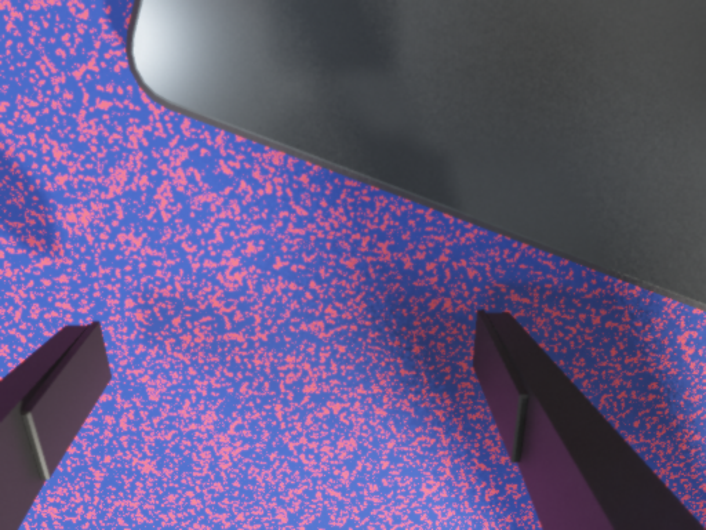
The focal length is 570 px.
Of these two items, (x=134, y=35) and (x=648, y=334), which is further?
(x=648, y=334)

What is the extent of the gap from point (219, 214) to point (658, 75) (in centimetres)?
9.0

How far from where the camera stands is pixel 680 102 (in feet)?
0.354

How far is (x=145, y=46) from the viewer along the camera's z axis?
0.102 metres

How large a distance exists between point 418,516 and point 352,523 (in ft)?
0.059

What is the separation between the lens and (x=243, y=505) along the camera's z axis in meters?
0.151

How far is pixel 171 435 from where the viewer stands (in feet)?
0.466

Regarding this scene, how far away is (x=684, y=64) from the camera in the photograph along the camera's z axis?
105 millimetres

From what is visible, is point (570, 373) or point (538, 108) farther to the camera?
point (570, 373)

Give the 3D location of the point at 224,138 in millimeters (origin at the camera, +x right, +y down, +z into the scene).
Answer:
(-26, -26, 116)

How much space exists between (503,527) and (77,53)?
0.154 meters

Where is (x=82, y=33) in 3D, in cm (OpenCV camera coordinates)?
(-5.1, -4.4, 10.8)

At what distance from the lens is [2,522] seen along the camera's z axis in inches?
3.16

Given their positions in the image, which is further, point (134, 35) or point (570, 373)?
point (570, 373)

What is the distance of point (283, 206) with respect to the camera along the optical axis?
0.398 feet

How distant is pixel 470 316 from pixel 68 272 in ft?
0.297

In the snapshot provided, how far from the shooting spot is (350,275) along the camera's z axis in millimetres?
128
